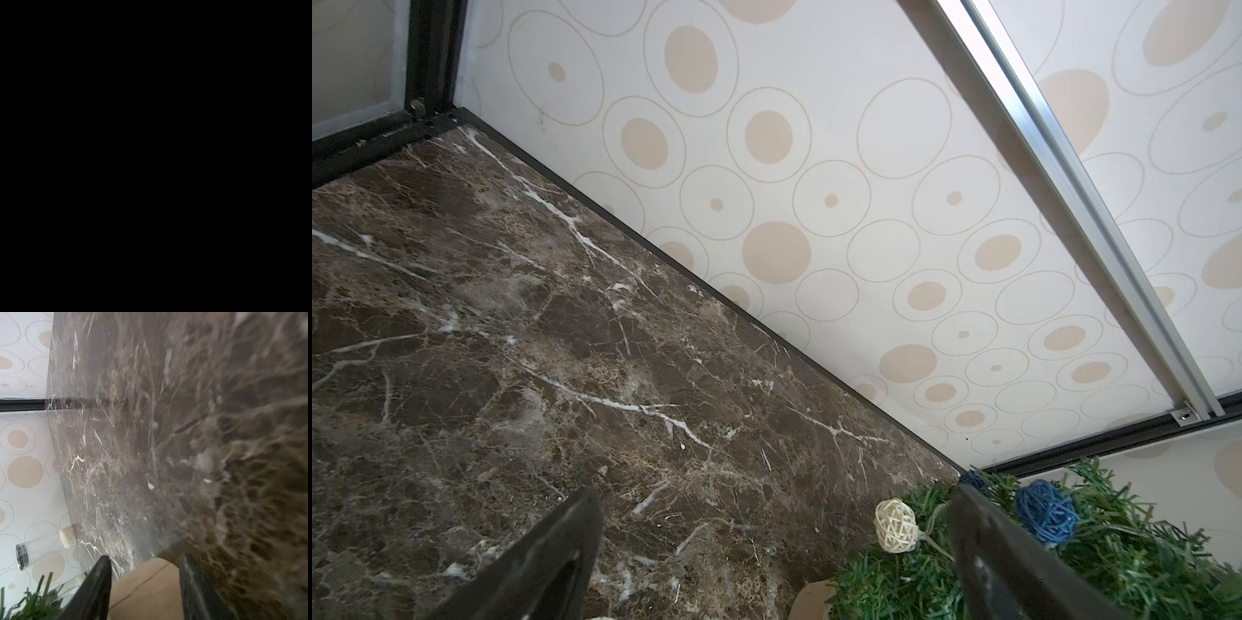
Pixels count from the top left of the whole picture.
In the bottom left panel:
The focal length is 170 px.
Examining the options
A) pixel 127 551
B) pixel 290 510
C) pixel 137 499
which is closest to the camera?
pixel 290 510

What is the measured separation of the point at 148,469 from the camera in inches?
4.87

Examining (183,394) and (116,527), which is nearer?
(183,394)

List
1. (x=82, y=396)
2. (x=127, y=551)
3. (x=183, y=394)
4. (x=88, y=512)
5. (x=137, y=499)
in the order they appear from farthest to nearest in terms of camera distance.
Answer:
(x=88, y=512), (x=82, y=396), (x=127, y=551), (x=137, y=499), (x=183, y=394)

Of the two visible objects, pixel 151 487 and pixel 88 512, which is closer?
pixel 151 487

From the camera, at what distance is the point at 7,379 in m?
0.45

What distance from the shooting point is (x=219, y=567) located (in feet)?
0.29

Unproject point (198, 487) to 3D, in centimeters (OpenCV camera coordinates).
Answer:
(2.3, 1.0, 8.9)

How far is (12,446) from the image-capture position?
57.0cm

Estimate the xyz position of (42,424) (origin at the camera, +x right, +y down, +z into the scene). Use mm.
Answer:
(-421, -145, 625)

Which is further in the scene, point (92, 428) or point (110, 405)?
point (92, 428)

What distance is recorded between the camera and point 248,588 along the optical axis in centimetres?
7.8

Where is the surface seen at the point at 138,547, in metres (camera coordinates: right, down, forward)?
(-0.015, 0.072, 0.163)

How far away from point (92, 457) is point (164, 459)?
15.1 centimetres

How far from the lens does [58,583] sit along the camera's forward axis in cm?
62.5

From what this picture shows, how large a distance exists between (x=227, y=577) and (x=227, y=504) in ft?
0.12

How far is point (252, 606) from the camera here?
0.08 metres

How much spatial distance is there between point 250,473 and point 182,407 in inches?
1.66

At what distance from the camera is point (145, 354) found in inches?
4.00

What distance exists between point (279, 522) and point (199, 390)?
2.25 inches

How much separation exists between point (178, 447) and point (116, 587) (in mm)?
97

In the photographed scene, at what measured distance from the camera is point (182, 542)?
0.11m
